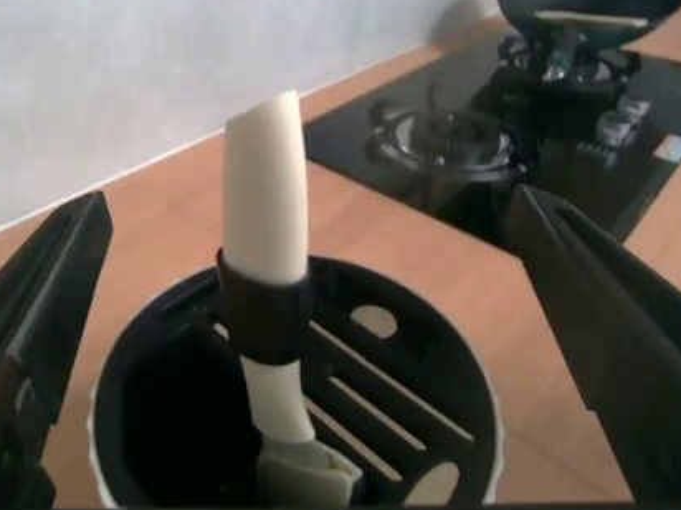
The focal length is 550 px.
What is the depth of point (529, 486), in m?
0.36
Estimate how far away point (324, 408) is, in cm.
18.6
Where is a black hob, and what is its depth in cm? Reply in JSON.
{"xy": [473, 127], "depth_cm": 65.8}
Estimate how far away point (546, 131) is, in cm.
67.0
